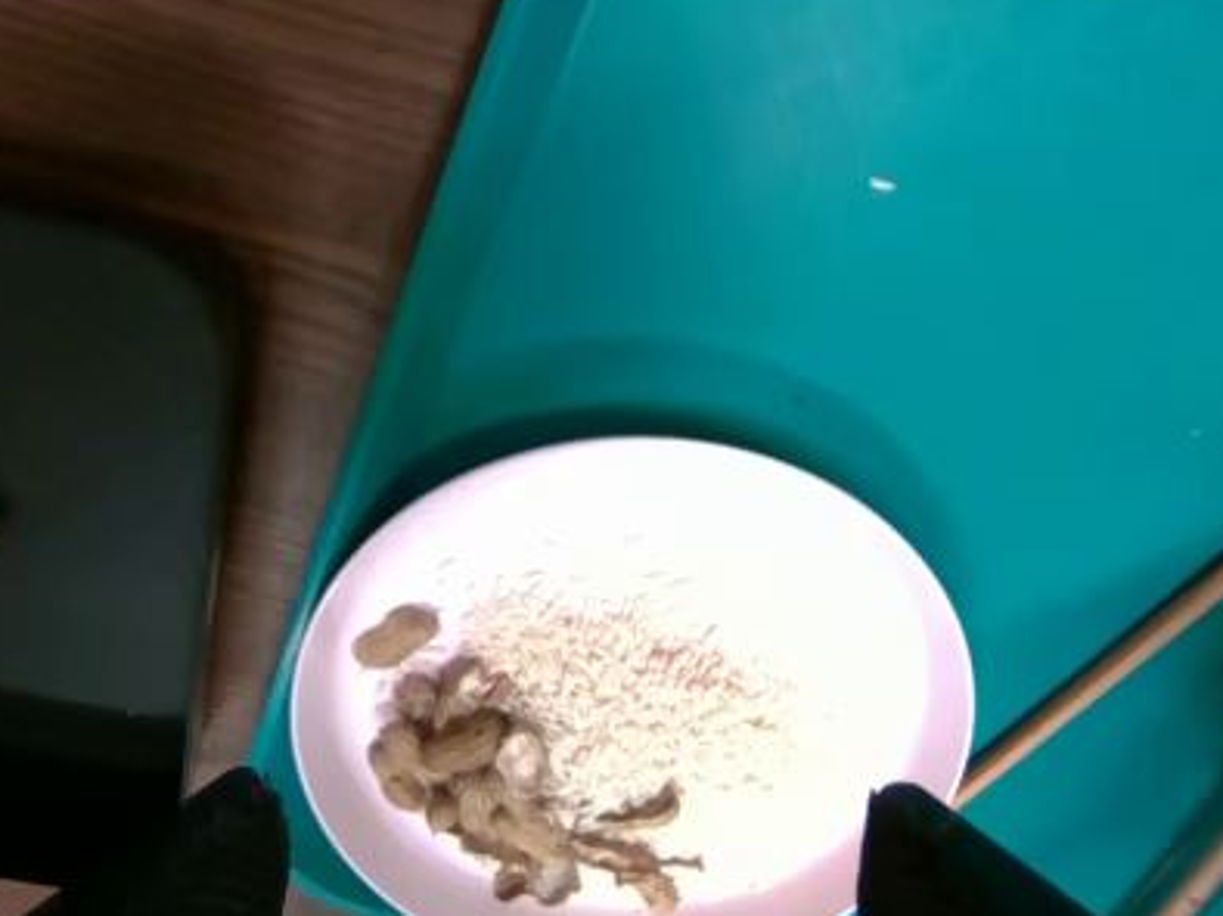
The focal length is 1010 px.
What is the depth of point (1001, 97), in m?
0.224
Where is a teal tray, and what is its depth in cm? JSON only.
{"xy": [1013, 209], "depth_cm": 23.5}
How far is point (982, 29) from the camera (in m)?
0.218
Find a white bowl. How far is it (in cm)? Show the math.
Pixel: (597, 513)
Edge pixels: (293, 707), (973, 707)
Apparent span = 973 - 293 = 680 px
Physical span ≈ 18.4 cm
Depth = focal length × physical span / apparent span = 1010 × 18.4 / 680 = 27.3 cm
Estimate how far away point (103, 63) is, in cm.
22.4
